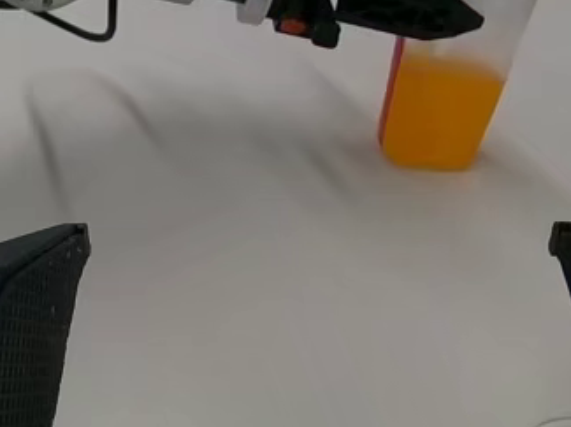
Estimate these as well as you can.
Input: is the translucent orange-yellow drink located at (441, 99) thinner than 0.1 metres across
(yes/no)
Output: Yes
